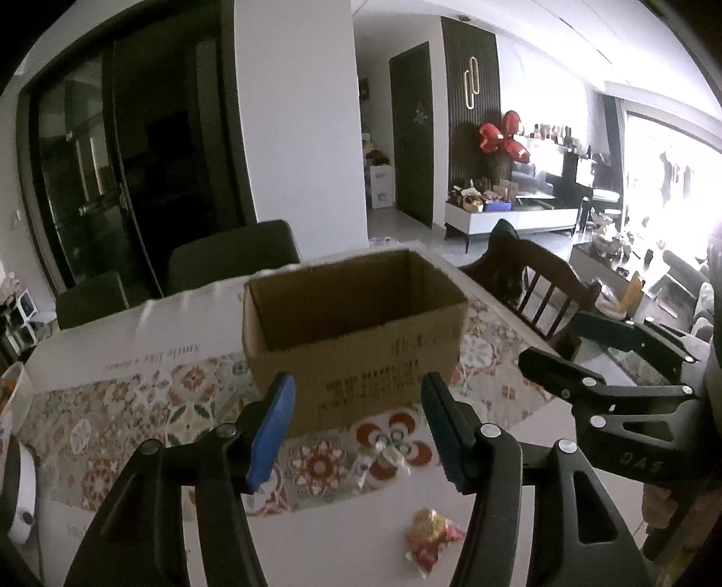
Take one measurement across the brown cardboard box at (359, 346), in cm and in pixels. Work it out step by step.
True span ≈ 19.9 cm
Edges: (343, 260), (373, 413)
Span in pixels = √((373 − 343)² + (413 − 260)²) = 156 px
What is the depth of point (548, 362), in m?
0.115
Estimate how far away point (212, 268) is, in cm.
66.4
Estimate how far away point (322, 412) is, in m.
0.296
